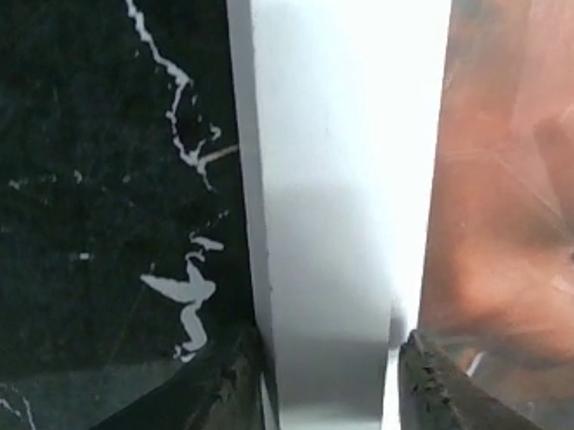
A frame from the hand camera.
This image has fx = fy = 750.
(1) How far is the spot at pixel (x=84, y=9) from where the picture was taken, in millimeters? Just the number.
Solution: 103
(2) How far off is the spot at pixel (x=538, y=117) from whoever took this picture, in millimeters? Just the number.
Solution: 127
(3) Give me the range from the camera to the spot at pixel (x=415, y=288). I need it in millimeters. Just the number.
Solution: 136
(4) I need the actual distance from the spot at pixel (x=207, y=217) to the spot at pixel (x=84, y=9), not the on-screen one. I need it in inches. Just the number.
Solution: 1.6
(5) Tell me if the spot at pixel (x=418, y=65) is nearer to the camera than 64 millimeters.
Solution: Nope
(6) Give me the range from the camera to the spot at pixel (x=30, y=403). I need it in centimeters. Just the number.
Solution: 14.5
